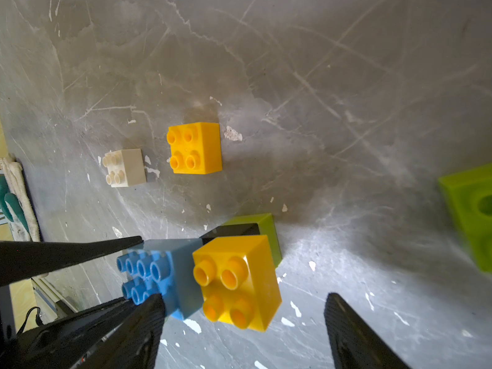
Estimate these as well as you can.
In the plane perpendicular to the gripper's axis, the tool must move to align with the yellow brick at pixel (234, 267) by 0.3 centimetres to the left and 2.3 centimetres up.
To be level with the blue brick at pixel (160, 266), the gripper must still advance 0.8 centimetres.
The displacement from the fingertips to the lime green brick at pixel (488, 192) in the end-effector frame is 8.3 centimetres to the right, 5.4 centimetres up and 0.0 centimetres forward.
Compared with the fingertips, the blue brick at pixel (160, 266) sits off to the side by 3.8 centimetres to the left.
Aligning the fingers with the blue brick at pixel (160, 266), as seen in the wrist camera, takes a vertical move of 1.3 centimetres up.
